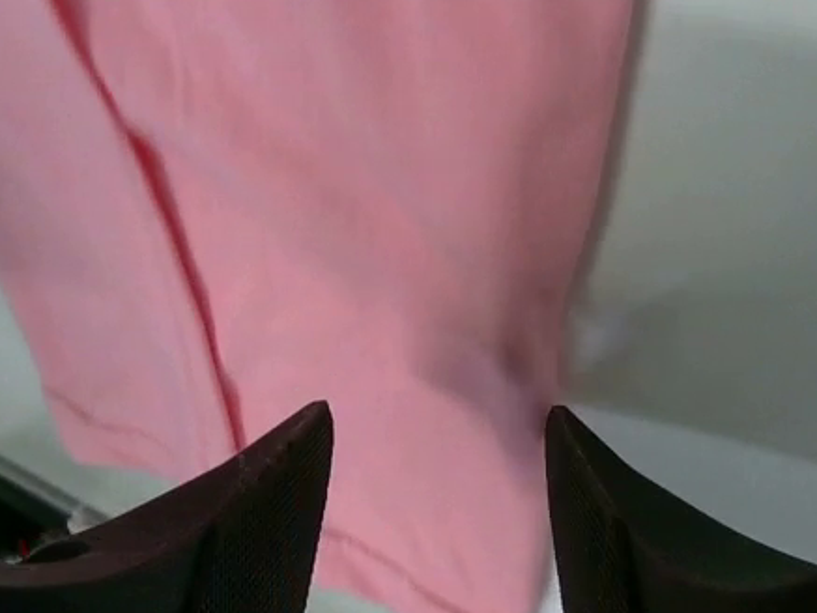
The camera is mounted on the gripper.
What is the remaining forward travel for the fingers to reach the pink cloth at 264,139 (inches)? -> approximately 1.8 inches
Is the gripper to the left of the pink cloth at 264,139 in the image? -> no
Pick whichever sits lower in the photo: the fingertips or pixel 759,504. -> pixel 759,504
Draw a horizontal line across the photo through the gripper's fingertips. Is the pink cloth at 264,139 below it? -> no
